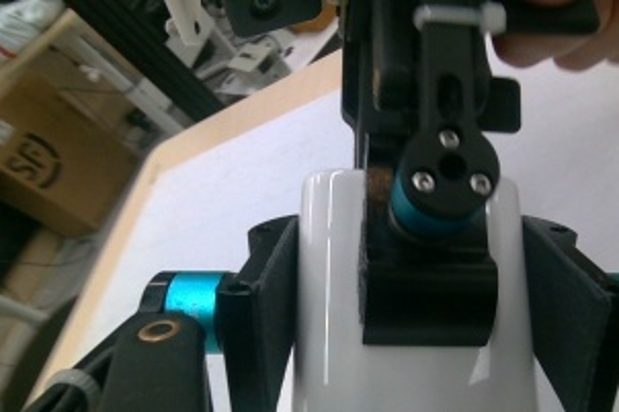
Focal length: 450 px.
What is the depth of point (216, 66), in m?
2.45
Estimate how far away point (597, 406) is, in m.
0.07
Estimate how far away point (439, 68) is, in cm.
9.9
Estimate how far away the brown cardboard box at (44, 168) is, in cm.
227.0
